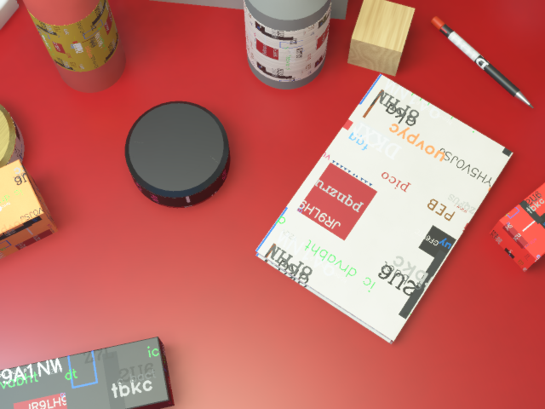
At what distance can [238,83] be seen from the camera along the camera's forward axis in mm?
781

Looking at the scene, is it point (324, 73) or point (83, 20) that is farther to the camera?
point (324, 73)

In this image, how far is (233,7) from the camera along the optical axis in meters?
0.802

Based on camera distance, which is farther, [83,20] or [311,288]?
[311,288]

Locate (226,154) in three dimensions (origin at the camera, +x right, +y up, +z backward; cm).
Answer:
(-3.8, 4.0, -72.4)

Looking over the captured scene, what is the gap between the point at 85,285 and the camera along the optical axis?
72.3 cm

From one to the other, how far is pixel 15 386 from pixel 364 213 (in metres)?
0.301

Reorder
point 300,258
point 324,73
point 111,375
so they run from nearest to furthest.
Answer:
point 111,375, point 300,258, point 324,73

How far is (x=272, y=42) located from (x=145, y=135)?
129mm

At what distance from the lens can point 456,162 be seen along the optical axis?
74.0 cm

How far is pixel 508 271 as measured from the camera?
72.6 centimetres

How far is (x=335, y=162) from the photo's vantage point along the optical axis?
29.15 inches

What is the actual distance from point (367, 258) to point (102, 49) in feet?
0.895

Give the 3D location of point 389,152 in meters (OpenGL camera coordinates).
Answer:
(0.098, 0.043, -0.743)

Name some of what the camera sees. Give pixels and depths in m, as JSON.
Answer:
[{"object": "cube", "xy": [380, 36], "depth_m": 0.746}, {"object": "can", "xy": [178, 154], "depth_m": 0.721}]

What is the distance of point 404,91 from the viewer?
0.761 m

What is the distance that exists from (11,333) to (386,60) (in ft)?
1.257

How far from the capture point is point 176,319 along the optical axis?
71.4 centimetres
